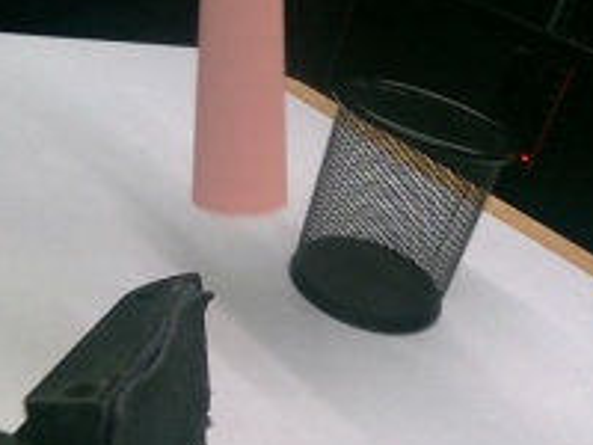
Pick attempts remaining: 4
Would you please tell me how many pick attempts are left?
4 pick attempts
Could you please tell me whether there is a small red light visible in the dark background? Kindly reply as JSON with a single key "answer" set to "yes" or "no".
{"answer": "yes"}
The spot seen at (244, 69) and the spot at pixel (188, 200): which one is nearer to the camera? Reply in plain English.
The nearer to the camera, of the spot seen at (244, 69) and the spot at pixel (188, 200), is the spot seen at (244, 69).
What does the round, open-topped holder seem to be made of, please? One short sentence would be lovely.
It seems to be made of metal mesh.
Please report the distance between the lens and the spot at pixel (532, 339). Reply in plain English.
The depth of the spot at pixel (532, 339) is 33.9 cm.
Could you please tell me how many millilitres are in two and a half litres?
2,500 millilitres
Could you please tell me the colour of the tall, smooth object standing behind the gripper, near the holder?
Pink
